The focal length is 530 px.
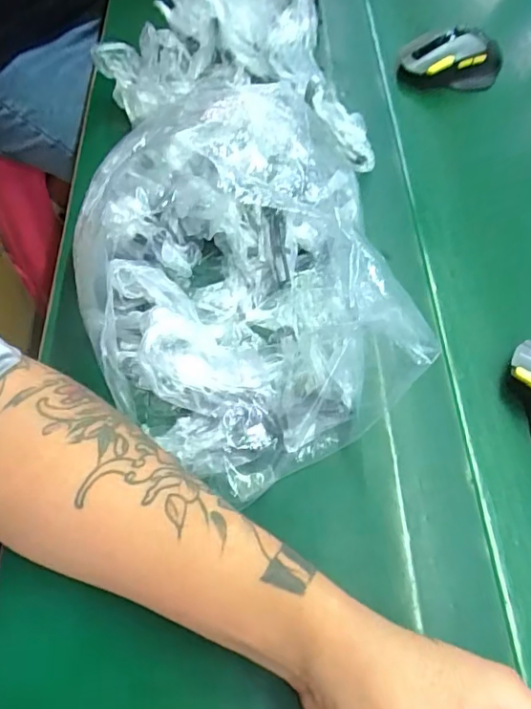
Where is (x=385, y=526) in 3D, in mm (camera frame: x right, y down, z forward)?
(75, 107, 332)

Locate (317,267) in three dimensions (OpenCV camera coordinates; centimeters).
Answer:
(4.0, -6.7, 41.1)

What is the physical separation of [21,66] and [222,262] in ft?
1.710

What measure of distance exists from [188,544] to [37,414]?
10.7cm

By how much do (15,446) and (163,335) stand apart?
0.332 feet

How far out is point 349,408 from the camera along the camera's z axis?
354 mm

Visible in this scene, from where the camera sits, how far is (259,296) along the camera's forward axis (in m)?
0.407

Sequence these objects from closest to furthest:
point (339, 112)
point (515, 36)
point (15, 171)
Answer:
point (339, 112) → point (15, 171) → point (515, 36)

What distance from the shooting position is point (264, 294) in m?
0.408

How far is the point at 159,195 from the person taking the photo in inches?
15.12

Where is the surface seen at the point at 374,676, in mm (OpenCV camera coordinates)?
(47, 138, 229)

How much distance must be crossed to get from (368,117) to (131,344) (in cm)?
32.2

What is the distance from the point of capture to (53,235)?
3.542 ft

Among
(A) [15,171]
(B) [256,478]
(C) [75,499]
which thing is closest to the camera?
(C) [75,499]

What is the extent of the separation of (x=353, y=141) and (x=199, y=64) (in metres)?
0.148

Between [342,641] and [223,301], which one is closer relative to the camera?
[342,641]

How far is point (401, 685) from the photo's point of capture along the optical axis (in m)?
0.226

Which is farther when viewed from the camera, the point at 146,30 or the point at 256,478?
the point at 146,30

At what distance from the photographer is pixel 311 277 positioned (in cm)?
41.4

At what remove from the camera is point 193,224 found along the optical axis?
0.393 metres

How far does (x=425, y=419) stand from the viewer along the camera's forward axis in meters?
0.359

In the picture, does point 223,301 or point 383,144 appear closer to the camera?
point 223,301
